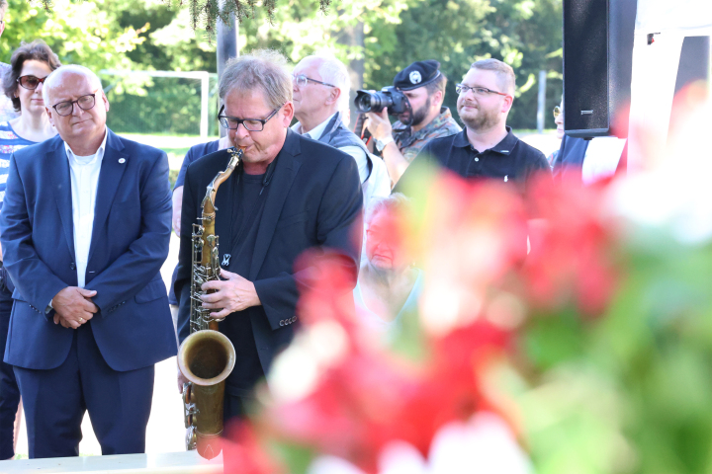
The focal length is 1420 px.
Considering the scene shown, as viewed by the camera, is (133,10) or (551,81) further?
(551,81)

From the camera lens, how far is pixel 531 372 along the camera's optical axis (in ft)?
2.87

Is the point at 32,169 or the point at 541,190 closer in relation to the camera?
the point at 541,190

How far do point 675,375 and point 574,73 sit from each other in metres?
5.34

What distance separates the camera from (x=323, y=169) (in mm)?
5152

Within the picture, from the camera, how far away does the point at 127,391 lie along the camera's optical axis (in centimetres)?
615

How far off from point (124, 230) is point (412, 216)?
5.33m

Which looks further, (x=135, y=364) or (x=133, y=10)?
(x=133, y=10)

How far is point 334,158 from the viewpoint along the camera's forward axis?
5227 mm

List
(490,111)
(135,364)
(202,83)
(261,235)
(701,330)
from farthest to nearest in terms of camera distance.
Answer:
1. (202,83)
2. (490,111)
3. (135,364)
4. (261,235)
5. (701,330)

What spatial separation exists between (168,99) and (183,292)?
83.5 ft

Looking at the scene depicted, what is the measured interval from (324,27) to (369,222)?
20183 millimetres

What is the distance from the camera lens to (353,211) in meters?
5.16

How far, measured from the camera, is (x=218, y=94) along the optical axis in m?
5.25

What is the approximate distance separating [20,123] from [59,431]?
2.24 meters

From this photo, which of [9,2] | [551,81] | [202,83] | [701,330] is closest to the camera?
[701,330]

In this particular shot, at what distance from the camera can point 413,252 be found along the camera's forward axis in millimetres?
987

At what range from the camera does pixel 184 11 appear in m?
36.8

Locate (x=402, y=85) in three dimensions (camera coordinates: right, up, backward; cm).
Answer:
(31, 102, -951)

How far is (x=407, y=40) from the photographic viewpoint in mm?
47094

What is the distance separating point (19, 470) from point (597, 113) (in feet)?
10.2

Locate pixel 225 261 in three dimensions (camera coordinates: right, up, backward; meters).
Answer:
(-0.47, -0.09, -5.17)

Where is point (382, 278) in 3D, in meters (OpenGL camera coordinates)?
(0.11, -0.17, -5.75)
